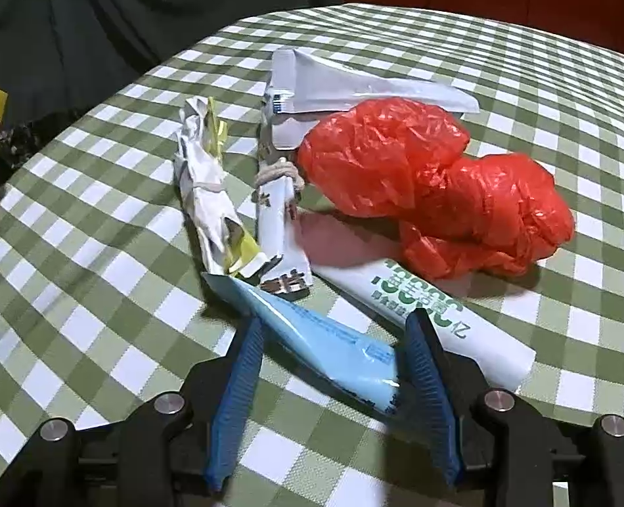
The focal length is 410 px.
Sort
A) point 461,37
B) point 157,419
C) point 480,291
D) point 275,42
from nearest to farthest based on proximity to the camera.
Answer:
1. point 157,419
2. point 480,291
3. point 275,42
4. point 461,37

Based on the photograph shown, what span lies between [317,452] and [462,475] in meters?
0.06

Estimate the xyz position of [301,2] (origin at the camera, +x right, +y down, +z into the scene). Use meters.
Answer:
(-0.042, -0.771, 1.071)

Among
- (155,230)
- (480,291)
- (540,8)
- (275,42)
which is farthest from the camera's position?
(540,8)

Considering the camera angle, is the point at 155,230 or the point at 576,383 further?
the point at 155,230

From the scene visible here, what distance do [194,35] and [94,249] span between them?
1269 mm

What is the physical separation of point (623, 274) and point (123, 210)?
0.754 feet

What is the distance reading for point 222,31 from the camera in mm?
303

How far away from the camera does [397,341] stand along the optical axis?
5.14 inches

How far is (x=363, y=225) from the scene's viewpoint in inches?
6.22

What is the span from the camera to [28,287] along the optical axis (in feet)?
0.49

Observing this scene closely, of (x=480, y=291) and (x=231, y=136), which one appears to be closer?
(x=480, y=291)

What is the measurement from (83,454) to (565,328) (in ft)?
0.51

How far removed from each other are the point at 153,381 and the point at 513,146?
20.2 centimetres

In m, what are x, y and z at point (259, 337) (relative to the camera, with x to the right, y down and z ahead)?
(-0.016, 0.025, 0.119)

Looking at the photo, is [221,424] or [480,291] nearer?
[221,424]

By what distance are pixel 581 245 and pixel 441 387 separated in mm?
116

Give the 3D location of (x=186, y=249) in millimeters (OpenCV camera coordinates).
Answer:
(-50, -1, 156)

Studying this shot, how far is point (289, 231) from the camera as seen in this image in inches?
5.91

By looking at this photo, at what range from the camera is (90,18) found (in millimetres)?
1113

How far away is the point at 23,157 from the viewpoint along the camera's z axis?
36.7cm

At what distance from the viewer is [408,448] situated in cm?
10.7

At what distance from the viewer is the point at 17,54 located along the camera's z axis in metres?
1.02
